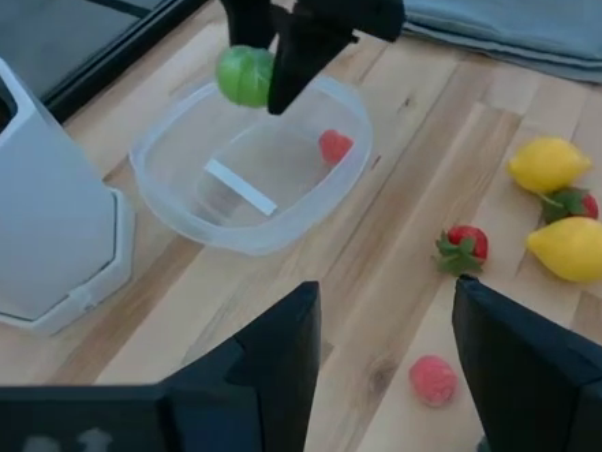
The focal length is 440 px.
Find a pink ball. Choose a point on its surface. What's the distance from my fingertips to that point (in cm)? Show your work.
Where the fingertips would meet: at (384, 299), depth ≈ 11.0 cm
Pink ball: at (430, 373), depth ≈ 26.5 cm
Ahead = object depth - fingertip depth = 26.5 - 11.0 = 15.5 cm
Right of the fingertips ≈ 4.3 cm
Down from the fingertips ≈ 7.2 cm
Straight-line distance = √(ahead² + right² + down²) = √(15.5² + 4.3² + 7.2²) = 17.6 cm
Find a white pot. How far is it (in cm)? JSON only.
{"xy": [18, 242], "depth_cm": 25.3}
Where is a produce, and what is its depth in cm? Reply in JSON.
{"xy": [576, 246], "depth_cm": 28.4}
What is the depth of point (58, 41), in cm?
208.2
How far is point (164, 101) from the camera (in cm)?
44.9
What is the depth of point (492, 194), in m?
0.35
